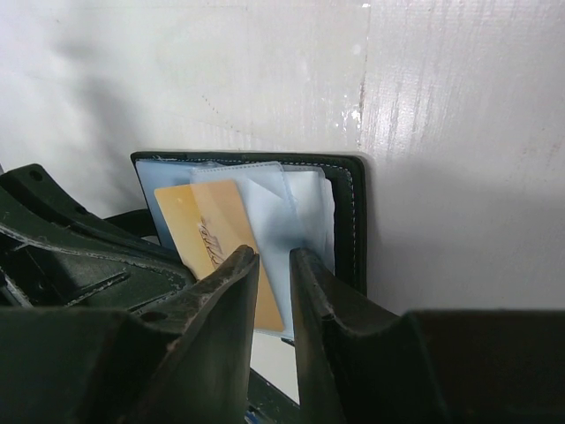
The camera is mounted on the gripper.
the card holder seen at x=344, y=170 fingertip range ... 5 centimeters
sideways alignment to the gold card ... Left: 3 centimeters
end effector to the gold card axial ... 2 centimeters
